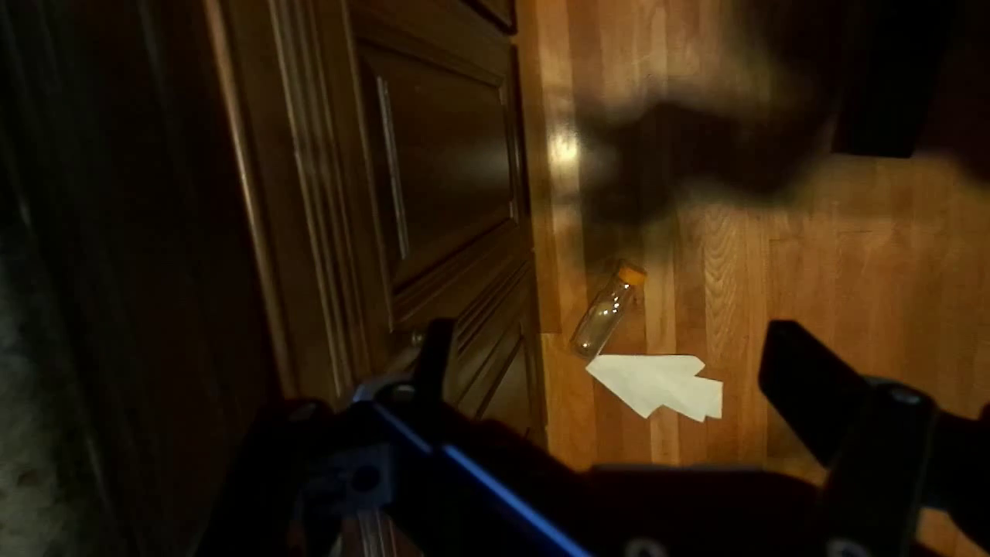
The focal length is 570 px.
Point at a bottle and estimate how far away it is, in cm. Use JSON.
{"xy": [606, 310], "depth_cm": 102.5}
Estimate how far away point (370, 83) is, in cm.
39.6
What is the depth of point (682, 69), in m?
0.926
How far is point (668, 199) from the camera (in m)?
0.979
